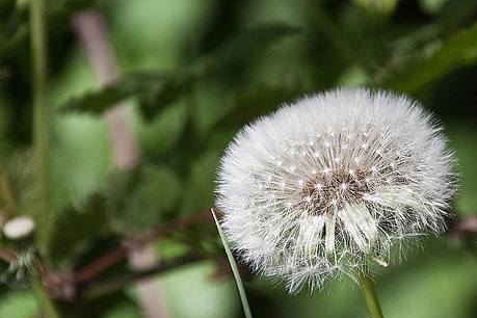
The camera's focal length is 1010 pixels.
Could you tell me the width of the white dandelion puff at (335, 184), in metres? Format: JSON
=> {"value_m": 0.04}
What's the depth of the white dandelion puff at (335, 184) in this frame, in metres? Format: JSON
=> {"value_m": 0.19}
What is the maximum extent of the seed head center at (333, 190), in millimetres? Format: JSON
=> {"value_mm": 13}
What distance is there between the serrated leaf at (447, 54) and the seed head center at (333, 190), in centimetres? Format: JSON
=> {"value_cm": 5}
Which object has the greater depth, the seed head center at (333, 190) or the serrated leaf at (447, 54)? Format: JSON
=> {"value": "serrated leaf"}
